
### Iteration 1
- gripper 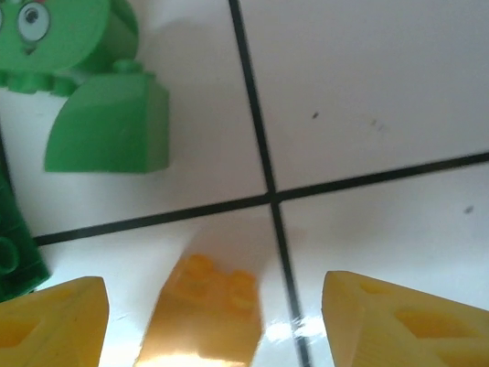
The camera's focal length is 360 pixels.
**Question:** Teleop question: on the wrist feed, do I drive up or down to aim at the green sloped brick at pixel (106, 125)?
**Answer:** Up

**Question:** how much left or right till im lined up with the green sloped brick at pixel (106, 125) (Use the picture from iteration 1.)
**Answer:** 3.1 centimeters to the left


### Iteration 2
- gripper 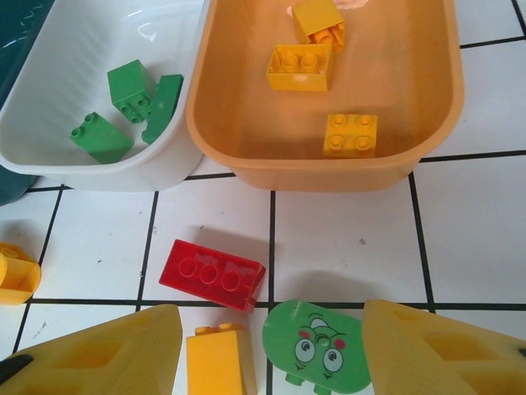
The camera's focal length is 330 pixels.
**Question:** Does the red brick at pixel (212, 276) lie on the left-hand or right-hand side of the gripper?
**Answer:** Left

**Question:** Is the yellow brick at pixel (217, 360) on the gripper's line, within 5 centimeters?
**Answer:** No


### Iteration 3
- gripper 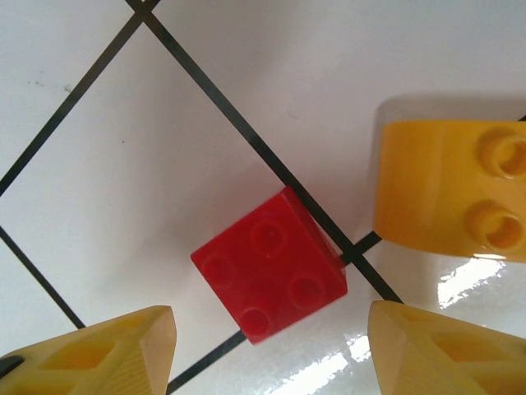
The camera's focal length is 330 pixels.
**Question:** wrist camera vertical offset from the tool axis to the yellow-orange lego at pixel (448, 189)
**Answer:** 4.0 centimeters up

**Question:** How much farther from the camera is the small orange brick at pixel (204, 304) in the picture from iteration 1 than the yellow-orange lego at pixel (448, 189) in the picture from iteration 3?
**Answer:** 3.5 centimeters

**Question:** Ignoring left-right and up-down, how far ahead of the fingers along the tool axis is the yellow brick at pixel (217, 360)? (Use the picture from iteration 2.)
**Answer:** Roughly 5.5 centimeters

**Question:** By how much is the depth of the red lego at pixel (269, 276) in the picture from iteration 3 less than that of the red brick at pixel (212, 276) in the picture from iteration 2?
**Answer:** 12.6 centimeters

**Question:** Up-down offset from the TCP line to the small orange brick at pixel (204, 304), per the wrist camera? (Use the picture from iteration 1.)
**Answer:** 1.7 centimeters down

